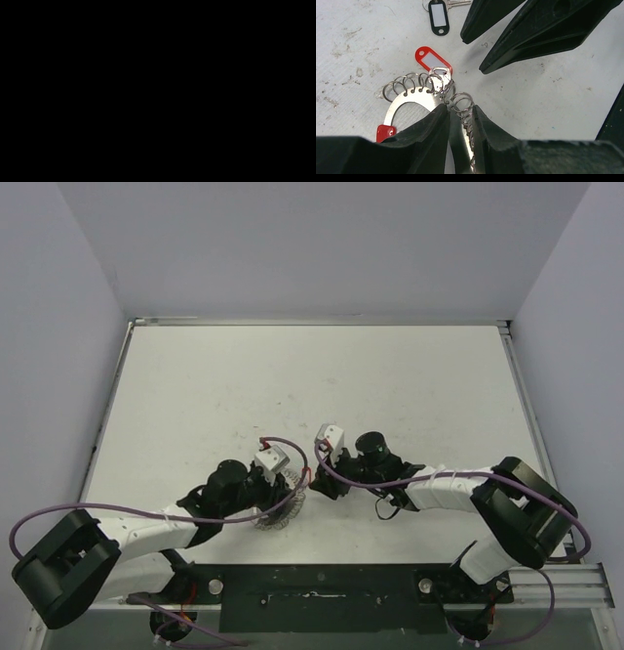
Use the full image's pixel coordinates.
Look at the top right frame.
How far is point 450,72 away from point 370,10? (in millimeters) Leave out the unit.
120

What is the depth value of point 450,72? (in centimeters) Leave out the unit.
20.0

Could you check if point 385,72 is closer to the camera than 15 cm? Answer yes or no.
No.

